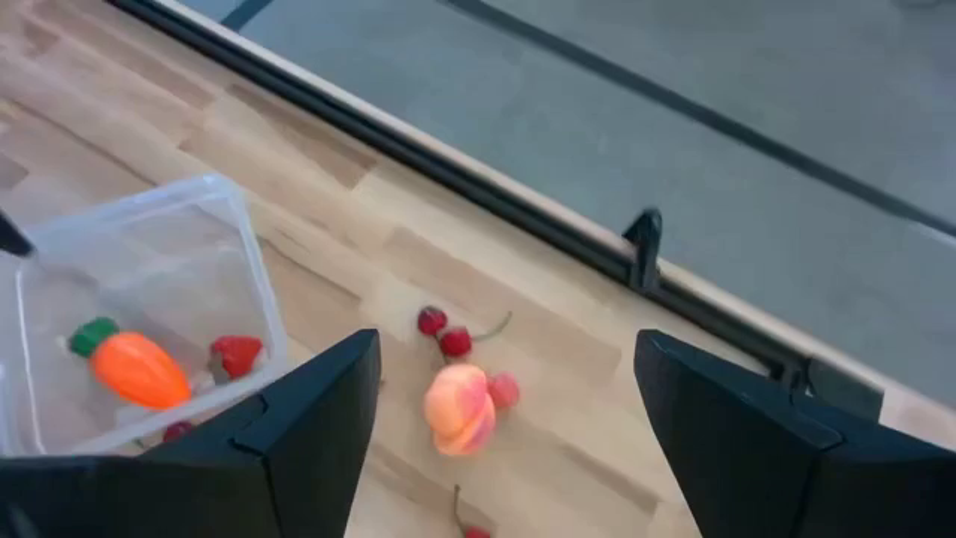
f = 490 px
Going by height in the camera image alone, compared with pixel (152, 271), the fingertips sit lower.
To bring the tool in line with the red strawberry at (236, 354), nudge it left.
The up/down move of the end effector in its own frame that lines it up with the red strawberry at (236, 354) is 13.7 cm down.
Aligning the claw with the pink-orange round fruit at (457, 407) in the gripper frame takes 2.4 cm to the left and 15.4 cm down.
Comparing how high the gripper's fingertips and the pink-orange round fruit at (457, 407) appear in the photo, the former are higher.
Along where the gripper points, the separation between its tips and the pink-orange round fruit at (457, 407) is 19.1 cm.
